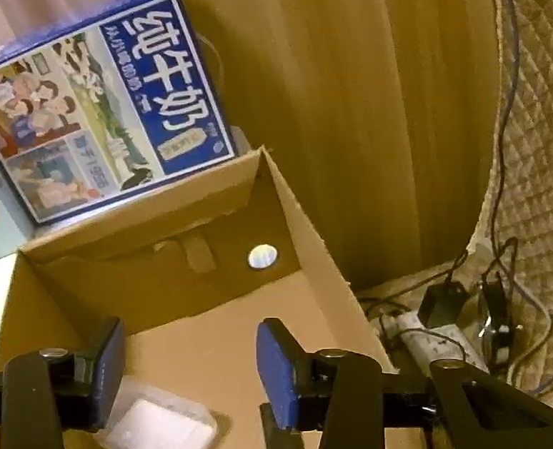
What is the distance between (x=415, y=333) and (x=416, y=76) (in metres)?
0.375

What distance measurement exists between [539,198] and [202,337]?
0.528m

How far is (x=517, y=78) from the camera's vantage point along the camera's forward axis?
2.202 feet

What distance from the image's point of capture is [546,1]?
1.822ft

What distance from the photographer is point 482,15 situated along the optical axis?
752 millimetres

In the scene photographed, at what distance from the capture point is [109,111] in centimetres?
57.3

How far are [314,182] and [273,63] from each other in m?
0.202

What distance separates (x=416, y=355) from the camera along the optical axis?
0.706 metres

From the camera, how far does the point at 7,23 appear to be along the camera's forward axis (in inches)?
47.34

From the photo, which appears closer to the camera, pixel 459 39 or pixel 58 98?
pixel 58 98

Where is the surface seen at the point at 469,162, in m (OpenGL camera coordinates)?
(0.342, 0.105, -0.900)

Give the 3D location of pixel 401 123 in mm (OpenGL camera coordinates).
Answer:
(198, 153, -811)

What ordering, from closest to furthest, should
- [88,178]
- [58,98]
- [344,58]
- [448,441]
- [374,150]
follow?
[448,441]
[58,98]
[88,178]
[344,58]
[374,150]

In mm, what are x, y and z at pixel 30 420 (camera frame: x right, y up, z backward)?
(-34, -29, -68)

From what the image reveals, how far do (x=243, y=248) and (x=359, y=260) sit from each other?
527 millimetres

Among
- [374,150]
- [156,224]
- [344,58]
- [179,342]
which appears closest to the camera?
[156,224]

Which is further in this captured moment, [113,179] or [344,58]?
[344,58]

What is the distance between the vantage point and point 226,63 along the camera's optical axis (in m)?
0.675

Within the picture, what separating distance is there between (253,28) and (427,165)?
1.255ft

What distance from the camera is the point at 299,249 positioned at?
0.430 m

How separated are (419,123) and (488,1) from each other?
0.230m

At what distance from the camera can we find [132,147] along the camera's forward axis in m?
0.605

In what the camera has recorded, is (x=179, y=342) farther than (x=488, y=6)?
No
